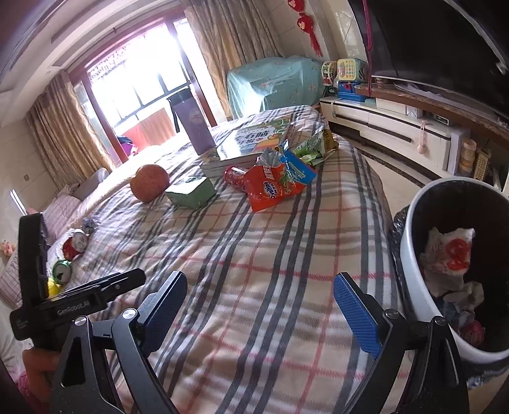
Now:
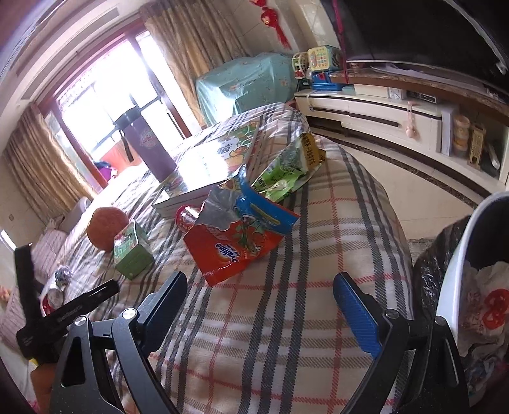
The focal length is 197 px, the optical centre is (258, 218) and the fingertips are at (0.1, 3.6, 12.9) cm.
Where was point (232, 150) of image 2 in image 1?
[270, 135]
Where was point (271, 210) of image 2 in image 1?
[301, 166]
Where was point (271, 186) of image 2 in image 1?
[299, 159]
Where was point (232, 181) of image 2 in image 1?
[278, 147]
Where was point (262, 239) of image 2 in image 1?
[292, 187]
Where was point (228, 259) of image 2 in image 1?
[268, 195]
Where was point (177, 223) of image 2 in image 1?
[224, 177]
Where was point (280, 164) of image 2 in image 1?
[306, 147]
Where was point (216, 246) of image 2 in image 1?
[264, 182]
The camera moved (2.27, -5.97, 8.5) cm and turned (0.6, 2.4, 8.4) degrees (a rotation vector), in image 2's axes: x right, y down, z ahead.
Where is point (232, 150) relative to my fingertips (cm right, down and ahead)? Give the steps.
Match in image 1: (270, 135)
Lens distortion: small
With the camera's turn undone = (270, 135) rotated by (-0.6, -2.4, -8.4) degrees = (250, 137)
Parallax in x = 250 - 232 = 18 px
Pixels from centre = 250 - 258 = -8 px
Depth = (focal length · move right - pixels from centre · move ahead) / parallax = (197 · 2.27 - (-8) · 8.5) / 18 = (447.19 - (-68)) / 18 = 515.19 / 18 = 28.6 cm
Right of the camera ≈ -4.0 cm
Down from the camera ≈ -10.5 cm
From the fingertips = (right, down, depth) - fingertips = (-4.0, -10.5, 28.6) - (0.1, 3.6, 12.9) = (-4.1, -14.1, 15.7) cm
Between the fingers? no
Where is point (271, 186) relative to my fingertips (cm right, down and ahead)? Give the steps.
Match in image 1: (299, 159)
Lens distortion: too large to triangulate
Depth by eye ≈ 19.0 cm
Right of the camera = (x - centre x) · depth / focal length = (271 - 258) · 19.0 / 197 = 1.3 cm
Down from the camera = (y - centre y) · depth / focal length = (186 - 218) · 19.0 / 197 = -3.1 cm
From the fingertips = (right, down, depth) - fingertips = (1.3, -3.1, 19.0) - (0.1, 3.6, 12.9) = (1.2, -6.7, 6.1) cm
Between the fingers? no
